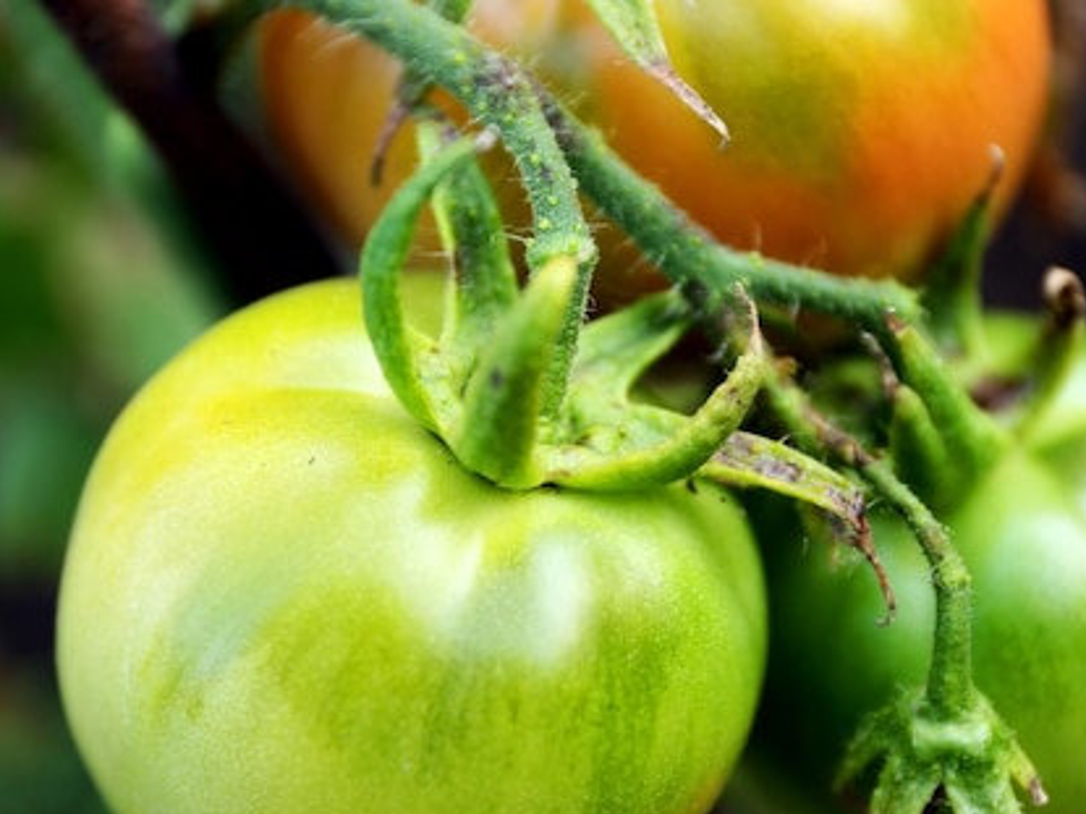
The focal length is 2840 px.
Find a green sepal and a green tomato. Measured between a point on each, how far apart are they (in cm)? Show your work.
Green sepal: pixel (391, 286), depth ≈ 25.9 cm
Green tomato: pixel (388, 660), depth ≈ 26.3 cm
Offset in the image plane ≈ 3.4 cm
Depth offset = 26.3 - 25.9 = 0.4 cm
Distance = √(offset in the image plane² + depth offset²) = √(3.4² + 0.4²) = 3.4 cm
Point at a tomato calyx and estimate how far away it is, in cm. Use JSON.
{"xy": [948, 700], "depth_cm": 27.6}
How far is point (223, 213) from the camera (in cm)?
34.4
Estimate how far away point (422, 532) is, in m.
0.265
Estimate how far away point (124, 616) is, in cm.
27.6
